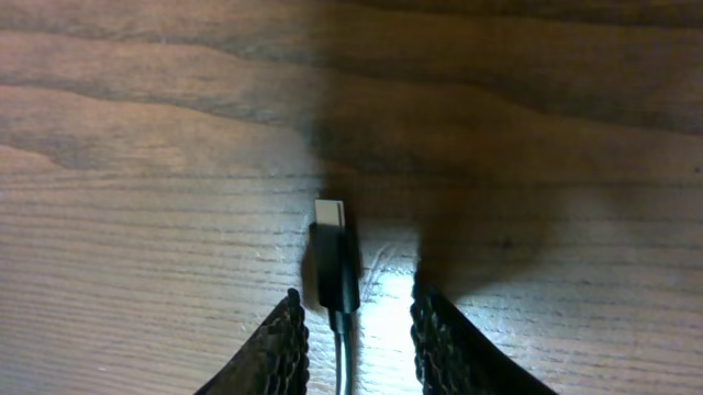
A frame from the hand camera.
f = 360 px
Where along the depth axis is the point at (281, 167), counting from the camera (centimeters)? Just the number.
9.1
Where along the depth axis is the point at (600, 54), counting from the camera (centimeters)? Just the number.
6.8
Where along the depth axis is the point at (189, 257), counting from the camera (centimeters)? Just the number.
10.8
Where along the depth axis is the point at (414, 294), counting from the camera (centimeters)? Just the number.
9.6
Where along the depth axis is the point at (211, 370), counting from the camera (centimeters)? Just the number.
12.4
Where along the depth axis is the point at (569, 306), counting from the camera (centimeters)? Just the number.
8.8
